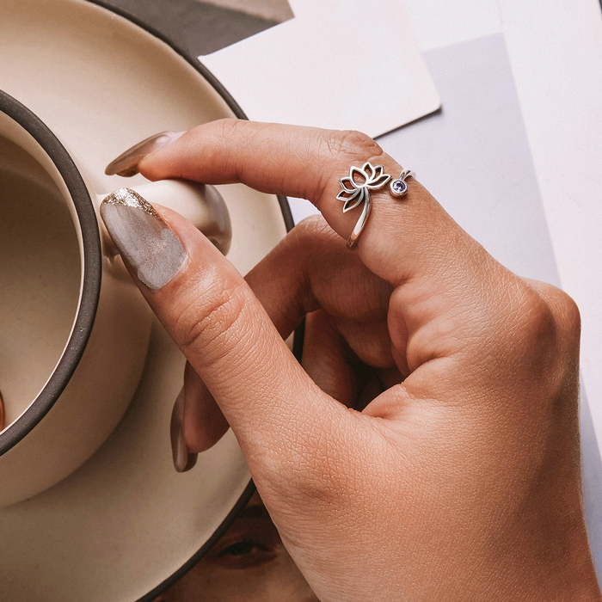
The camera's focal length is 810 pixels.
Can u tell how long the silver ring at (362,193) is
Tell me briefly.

About 1.9cm.

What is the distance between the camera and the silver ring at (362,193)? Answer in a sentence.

The silver ring at (362,193) sits about 17.2cm away.

